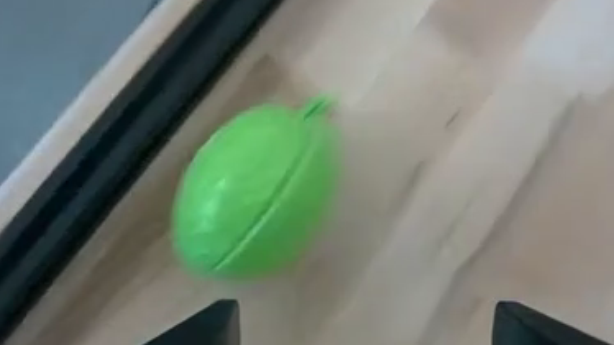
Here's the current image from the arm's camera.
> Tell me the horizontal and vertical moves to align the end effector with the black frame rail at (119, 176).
left: 3.5 inches, up: 0.2 inches
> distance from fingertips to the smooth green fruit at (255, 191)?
3.1 inches
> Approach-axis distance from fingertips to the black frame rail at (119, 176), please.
4.1 inches
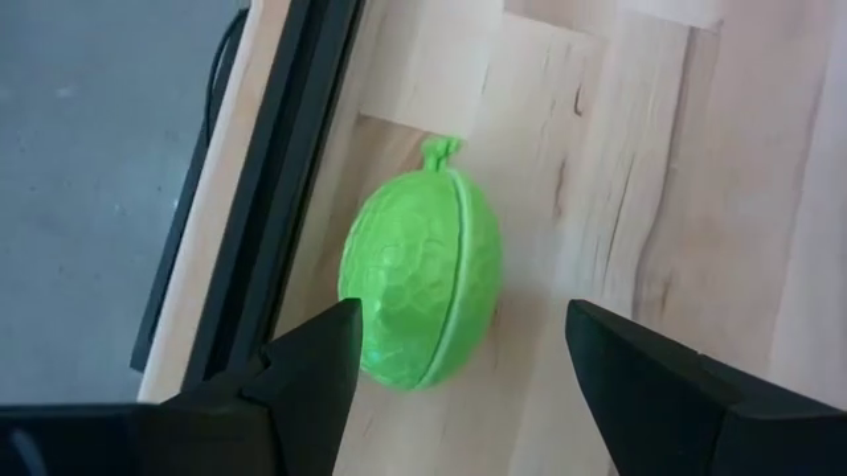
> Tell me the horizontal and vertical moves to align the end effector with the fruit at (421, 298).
left: 0.5 inches, up: 0.0 inches
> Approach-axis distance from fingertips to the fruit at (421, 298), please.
0.3 inches
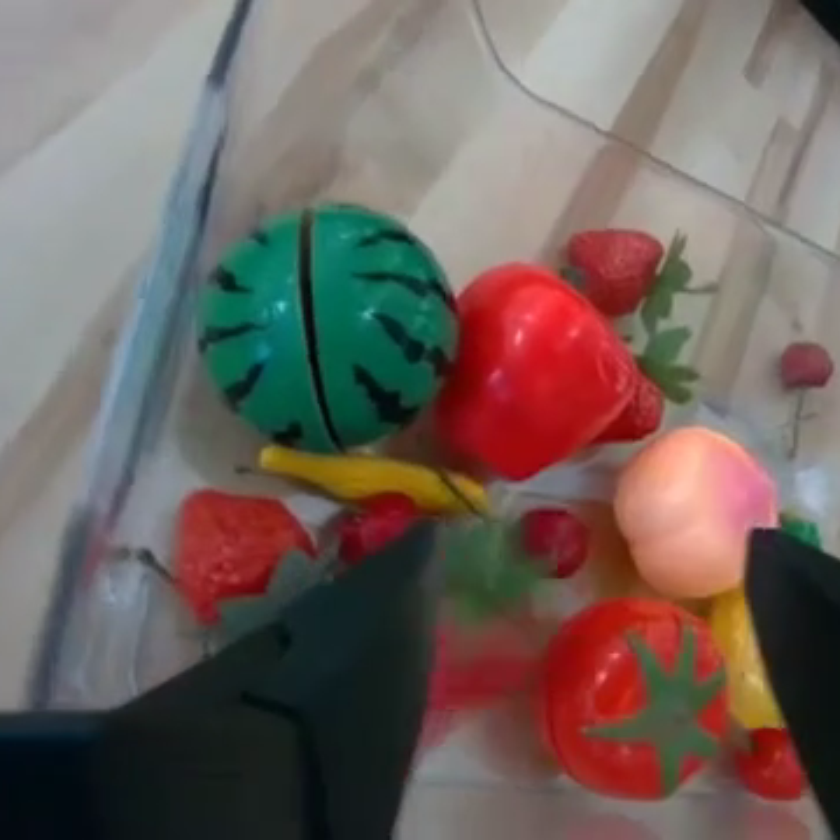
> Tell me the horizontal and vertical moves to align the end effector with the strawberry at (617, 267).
right: 0.8 inches, up: 0.7 inches
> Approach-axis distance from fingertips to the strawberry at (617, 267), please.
6.8 inches
